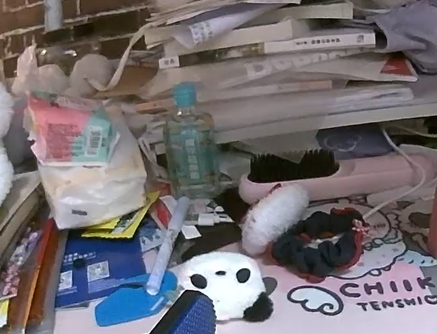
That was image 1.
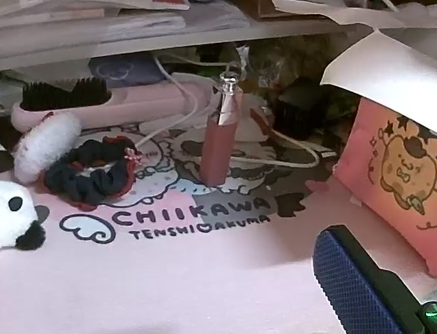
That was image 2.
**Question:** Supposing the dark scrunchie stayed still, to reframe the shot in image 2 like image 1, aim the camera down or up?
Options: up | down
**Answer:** up

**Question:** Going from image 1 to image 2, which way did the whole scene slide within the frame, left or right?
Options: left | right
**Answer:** left

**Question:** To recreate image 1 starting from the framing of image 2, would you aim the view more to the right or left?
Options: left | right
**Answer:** left

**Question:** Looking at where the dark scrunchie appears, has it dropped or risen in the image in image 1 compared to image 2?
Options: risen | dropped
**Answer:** dropped

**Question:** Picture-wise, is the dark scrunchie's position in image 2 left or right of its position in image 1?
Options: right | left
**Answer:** left

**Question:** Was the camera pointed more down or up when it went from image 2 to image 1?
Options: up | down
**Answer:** up

